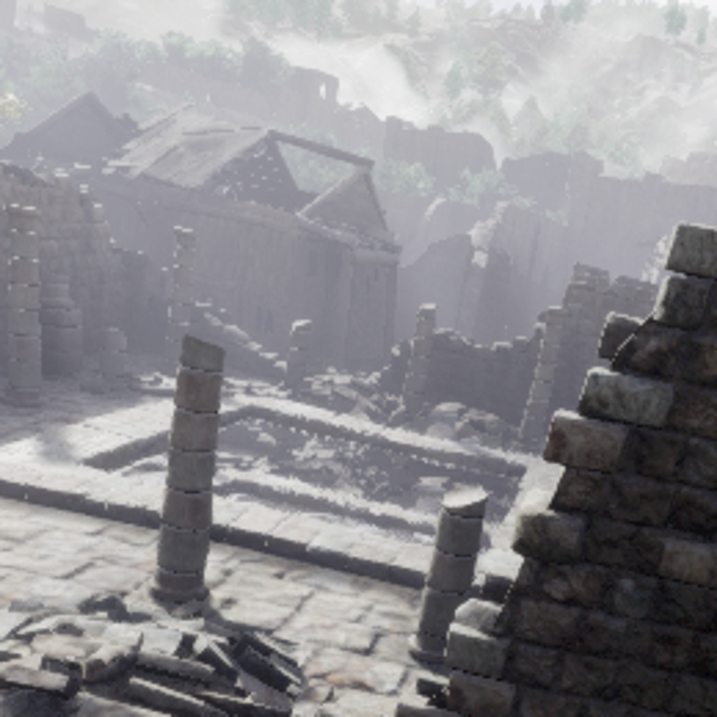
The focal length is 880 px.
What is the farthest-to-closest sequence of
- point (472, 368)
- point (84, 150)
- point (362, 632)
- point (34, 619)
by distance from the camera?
1. point (84, 150)
2. point (472, 368)
3. point (362, 632)
4. point (34, 619)

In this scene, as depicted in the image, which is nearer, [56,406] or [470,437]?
[56,406]

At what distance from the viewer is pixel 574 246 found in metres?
67.2

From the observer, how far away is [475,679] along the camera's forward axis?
294 inches

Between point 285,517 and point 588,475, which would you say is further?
point 285,517

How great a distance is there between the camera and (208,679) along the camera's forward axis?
8662mm

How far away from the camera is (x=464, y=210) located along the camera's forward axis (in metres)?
71.2

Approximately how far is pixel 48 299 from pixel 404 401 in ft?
29.9

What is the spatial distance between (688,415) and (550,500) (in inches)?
55.1

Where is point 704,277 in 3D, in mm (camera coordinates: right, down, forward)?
(2708, -636, 6732)

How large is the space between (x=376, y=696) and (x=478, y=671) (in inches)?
109

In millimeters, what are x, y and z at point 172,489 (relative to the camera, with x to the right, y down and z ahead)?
(-2223, 1695, 11467)

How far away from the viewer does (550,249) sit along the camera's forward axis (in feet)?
205

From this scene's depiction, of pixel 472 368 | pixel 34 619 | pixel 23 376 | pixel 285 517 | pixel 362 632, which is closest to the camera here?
pixel 34 619

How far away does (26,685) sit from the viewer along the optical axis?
8.07m

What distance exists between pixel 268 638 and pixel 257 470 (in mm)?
8583

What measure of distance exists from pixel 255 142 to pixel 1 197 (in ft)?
61.1

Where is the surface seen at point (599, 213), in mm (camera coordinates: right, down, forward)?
(18277, -10577, 66642)

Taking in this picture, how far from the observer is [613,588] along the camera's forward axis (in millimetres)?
7121

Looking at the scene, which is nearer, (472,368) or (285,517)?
(285,517)

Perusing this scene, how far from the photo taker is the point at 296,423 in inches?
891

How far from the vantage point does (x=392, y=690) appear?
394 inches

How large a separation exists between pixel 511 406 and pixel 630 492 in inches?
787
